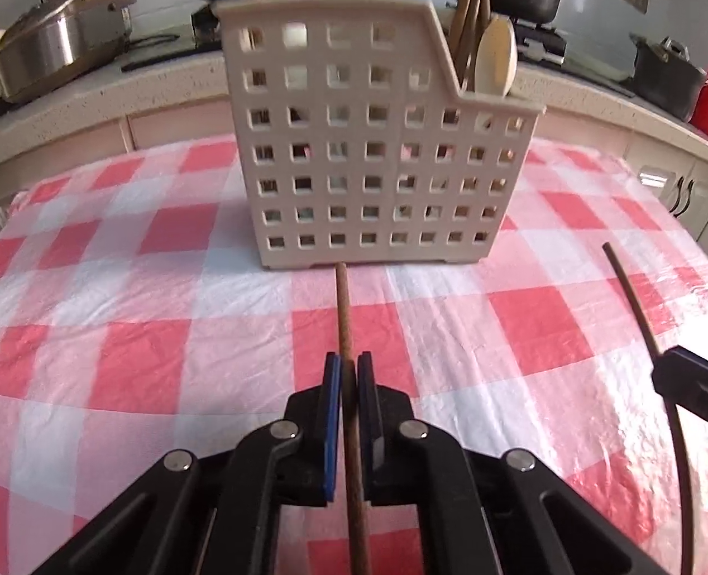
(1) I want to know how far the spot at <646, 276> is from the camera. Report lengths in mm. Leave out the unit.
Solution: 213
(2) How far from the spot at <472, 379> is the spot at <315, 126>? Report lengths in mm. Leave out the unit.
Solution: 138
(3) Let me know the depth of the spot at <367, 329>. Report lengths in mm. Leave out the unit.
Solution: 176
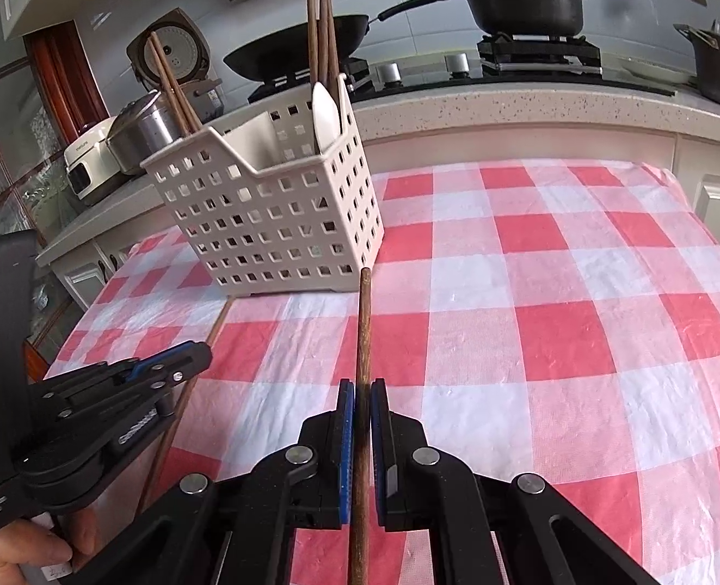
(4) I want to know how far the spot at <530, 155> is from the camera. Report lengths in mm. Leave out the unit.
Solution: 354
(5) How far from the spot at <530, 155> is the spot at <642, 259>? Report lengths in mm. Leave out the unit.
Solution: 216
(6) Let me know the depth of the spot at <345, 135>. Report lengths in mm. Leave out the unit.
Solution: 208
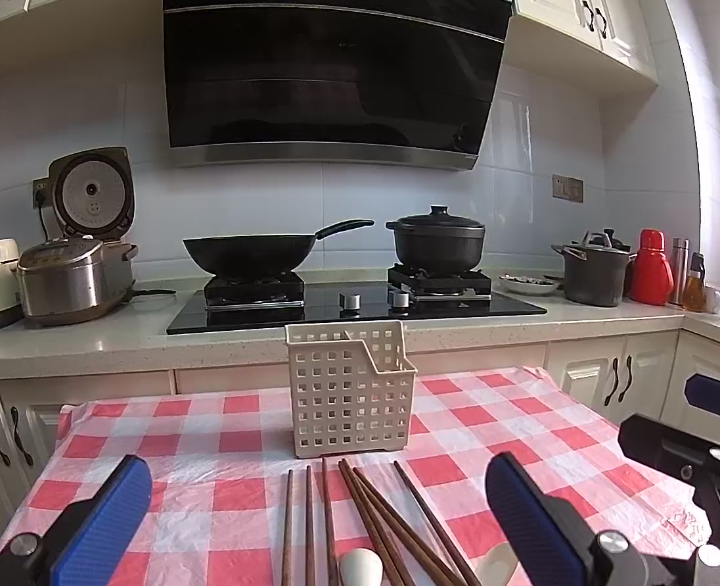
(7) I want to know how far the spot at <240, 345> is from the camera. Report lengths in mm. Leave out the unit.
Solution: 614
(8) How far from the spot at <491, 125> is the spot at <502, 411>? Report lengths in mm. Leave out the unit.
Solution: 1108
(9) Let me know the depth of the spot at <502, 411>. Report lengths in mm. Leave out the unit.
Solution: 583
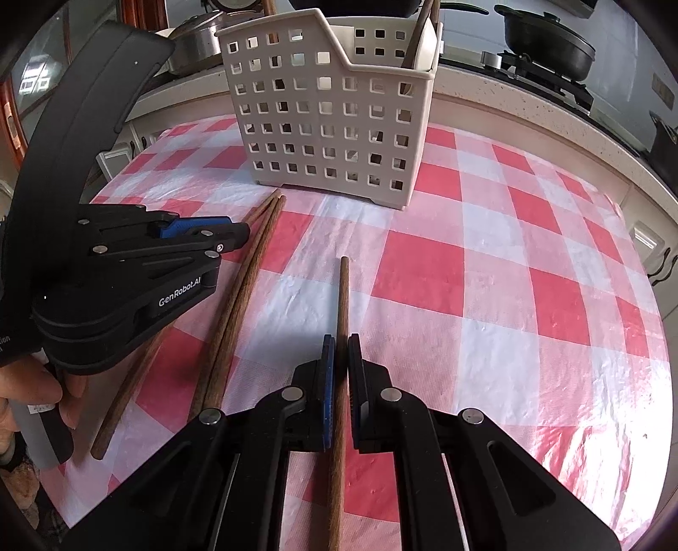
(10) I want to know how far the spot at <370, 265> is from the camera. Report lengths in mm. Leave out the unit.
Solution: 163
(11) How far from the spot at <249, 338> is the spot at <294, 121>? Report lengths in mm. Leave out the unit.
Solution: 147
(12) Let me know the depth of the spot at <317, 505>. Report lengths in mm. Leave out the unit.
Solution: 85
